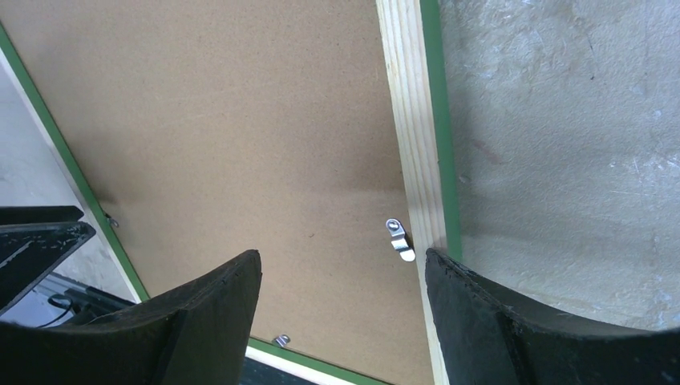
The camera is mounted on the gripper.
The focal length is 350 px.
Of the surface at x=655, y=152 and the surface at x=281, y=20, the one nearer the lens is the surface at x=655, y=152.
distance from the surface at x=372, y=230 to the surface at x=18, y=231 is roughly 0.252m
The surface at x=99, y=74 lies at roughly 0.246m from the camera.
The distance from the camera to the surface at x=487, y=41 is 0.123m.
